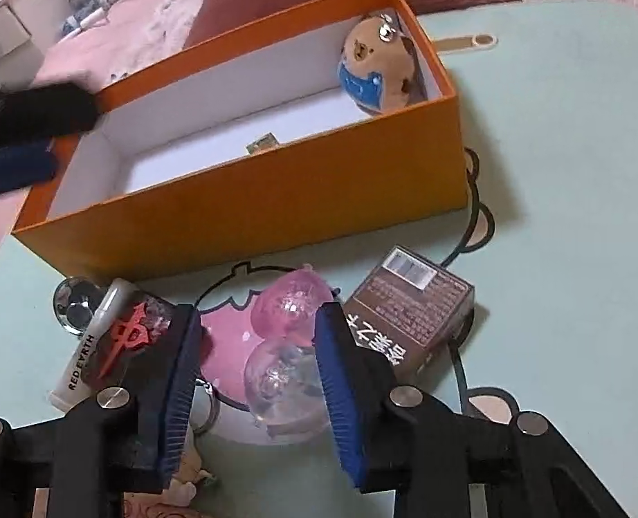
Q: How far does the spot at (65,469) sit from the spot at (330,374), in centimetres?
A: 6.1 cm
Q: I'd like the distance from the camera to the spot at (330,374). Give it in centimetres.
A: 9.8 cm
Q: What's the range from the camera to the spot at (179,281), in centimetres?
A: 24.6 cm
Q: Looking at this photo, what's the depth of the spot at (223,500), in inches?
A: 7.0 in
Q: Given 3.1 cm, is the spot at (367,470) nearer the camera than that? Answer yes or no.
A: No
